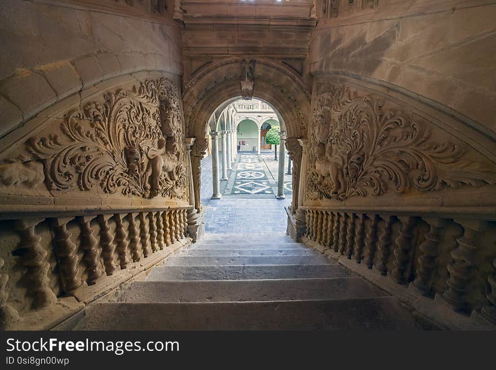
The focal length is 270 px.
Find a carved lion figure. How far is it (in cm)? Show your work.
Pixel: (161, 164)
Opposite edges: (150, 195), (172, 138)
Apparent size = √((172 − 150)² + (195 − 138)²) = 61 px
Actual size ≈ 90.1 cm
Depth = focal length × actual size ÷ apparent size = 270 × 90.1 ÷ 61 = 398.8 cm
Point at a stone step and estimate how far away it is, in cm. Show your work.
Pixel: (253, 316)
Opposite edges: (75, 328), (411, 316)
Apparent size = √((411 − 75)² + (328 − 316)²) = 336 px
Actual size ≈ 296.6 cm
Depth = focal length × actual size ÷ apparent size = 270 × 296.6 ÷ 336 = 238.3 cm
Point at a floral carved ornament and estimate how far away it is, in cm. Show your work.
Pixel: (119, 144)
Opposite edges: (10, 161), (181, 132)
Apparent size = √((181 − 10)² + (161 − 132)²) = 173 px
Actual size ≈ 201.0 cm
Depth = focal length × actual size ÷ apparent size = 270 × 201.0 ÷ 173 = 313.7 cm
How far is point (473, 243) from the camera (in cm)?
224.8
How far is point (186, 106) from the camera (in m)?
5.038
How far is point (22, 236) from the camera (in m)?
2.218
